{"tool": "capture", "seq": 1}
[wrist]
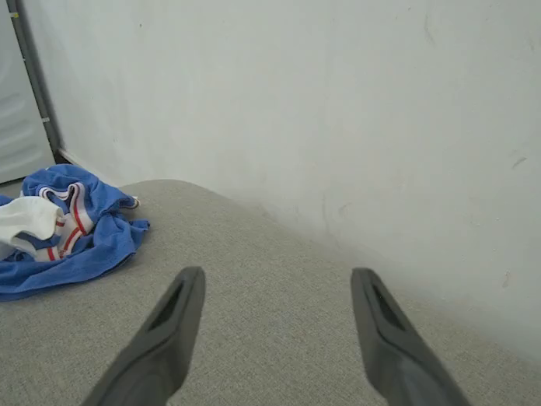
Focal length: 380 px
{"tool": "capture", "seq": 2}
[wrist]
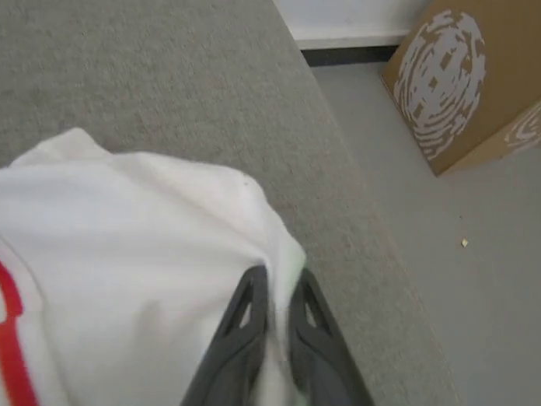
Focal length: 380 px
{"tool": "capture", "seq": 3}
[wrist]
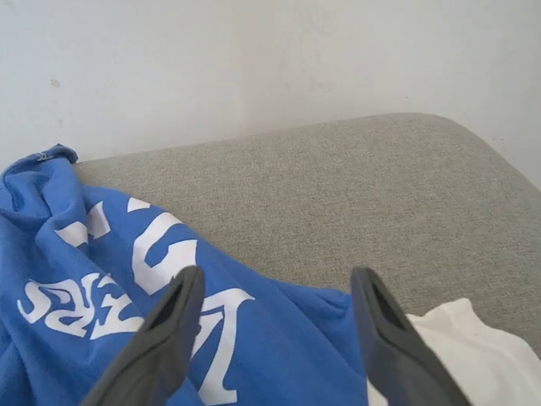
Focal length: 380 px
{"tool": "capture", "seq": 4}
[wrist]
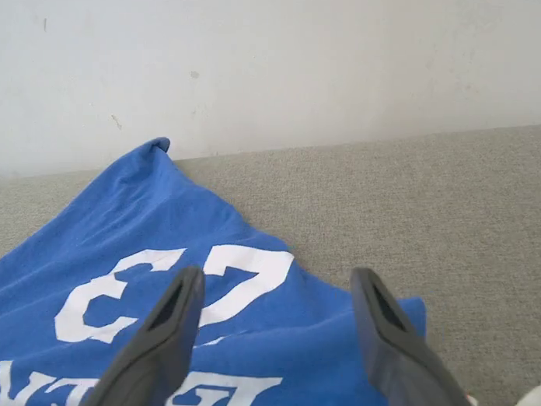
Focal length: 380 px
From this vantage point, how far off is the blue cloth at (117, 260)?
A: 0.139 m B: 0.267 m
B

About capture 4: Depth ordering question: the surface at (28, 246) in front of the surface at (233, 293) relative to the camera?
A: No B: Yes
A

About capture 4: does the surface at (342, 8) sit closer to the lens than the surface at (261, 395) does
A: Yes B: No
B

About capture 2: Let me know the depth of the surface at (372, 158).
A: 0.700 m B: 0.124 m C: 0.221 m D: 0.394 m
A

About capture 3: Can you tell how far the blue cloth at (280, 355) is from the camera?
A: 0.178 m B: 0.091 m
A

